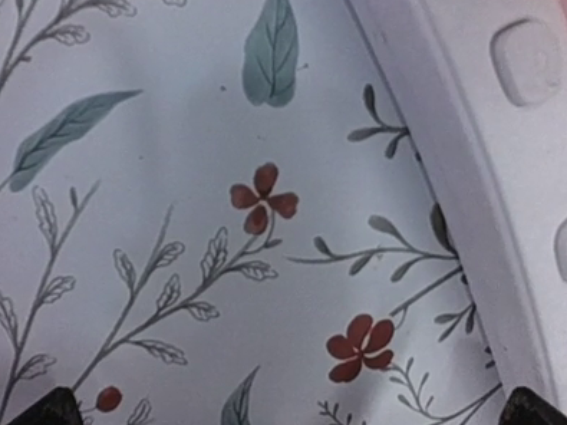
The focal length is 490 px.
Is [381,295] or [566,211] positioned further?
[381,295]

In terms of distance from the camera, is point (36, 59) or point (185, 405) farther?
point (185, 405)

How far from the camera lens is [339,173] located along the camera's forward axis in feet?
0.361

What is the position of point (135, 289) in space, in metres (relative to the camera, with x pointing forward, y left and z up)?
(0.106, 0.033, -0.018)

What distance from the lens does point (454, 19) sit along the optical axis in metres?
0.078

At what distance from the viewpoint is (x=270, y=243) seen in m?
0.110

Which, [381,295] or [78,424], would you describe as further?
[381,295]

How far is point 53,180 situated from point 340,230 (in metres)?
0.065

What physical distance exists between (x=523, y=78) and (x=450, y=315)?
0.067 m

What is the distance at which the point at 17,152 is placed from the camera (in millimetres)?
95

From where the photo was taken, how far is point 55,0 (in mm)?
91

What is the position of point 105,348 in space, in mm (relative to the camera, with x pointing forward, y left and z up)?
(107, 42, -32)

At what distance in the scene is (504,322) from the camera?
0.359 feet

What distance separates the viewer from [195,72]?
10.0 centimetres

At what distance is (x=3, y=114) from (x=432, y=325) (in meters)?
0.116

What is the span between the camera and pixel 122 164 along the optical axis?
0.100 m

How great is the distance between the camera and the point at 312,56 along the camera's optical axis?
0.341ft

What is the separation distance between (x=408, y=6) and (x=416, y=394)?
100 millimetres

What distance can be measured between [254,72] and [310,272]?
4.7 centimetres

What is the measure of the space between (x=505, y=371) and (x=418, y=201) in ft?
0.187

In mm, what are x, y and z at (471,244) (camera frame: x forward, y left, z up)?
(107, -43, -8)
